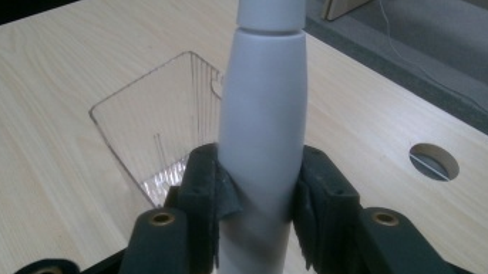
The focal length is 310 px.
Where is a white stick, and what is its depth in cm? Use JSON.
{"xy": [262, 121], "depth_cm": 7.8}
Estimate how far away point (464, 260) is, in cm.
26.1
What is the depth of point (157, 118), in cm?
25.9
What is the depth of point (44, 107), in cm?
35.9
